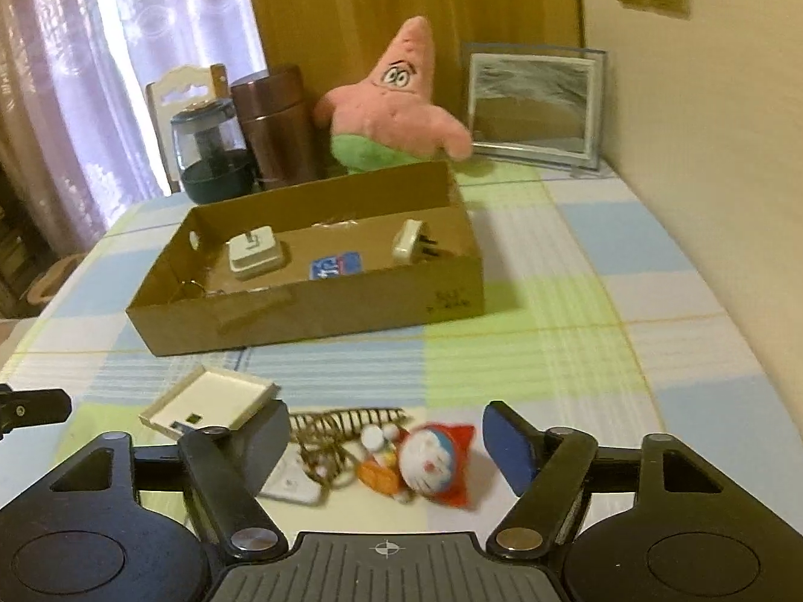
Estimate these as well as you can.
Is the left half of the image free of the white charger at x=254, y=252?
no
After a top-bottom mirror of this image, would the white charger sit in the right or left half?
left
